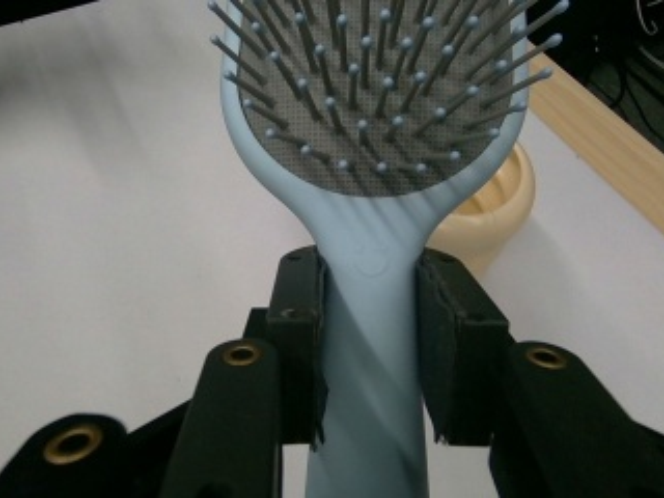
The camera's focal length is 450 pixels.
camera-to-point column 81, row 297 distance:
311 mm
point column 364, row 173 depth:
95 mm
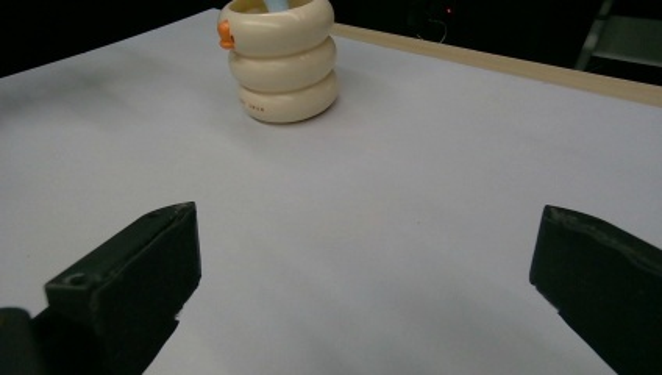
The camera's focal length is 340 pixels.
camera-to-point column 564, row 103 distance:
320 mm
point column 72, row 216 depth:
261 mm
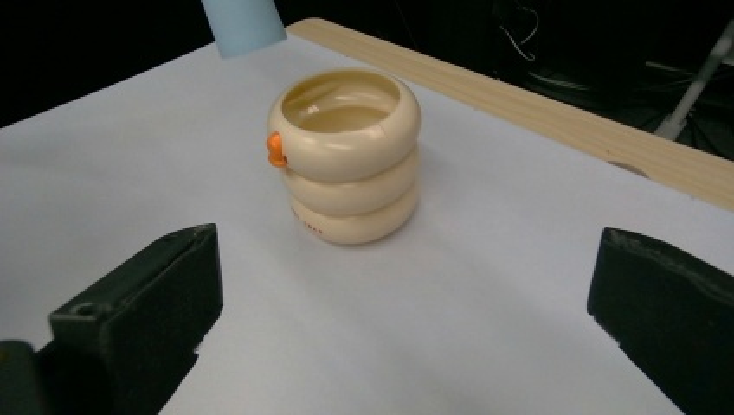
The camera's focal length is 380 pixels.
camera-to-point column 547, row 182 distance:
316 mm
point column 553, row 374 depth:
215 mm
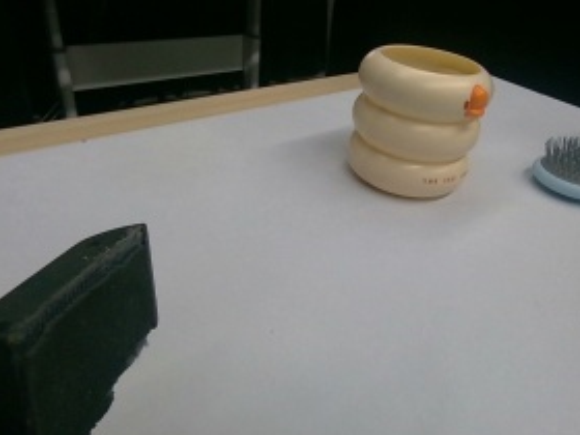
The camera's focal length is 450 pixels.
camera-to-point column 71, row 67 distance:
1533 mm
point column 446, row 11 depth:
1156 mm
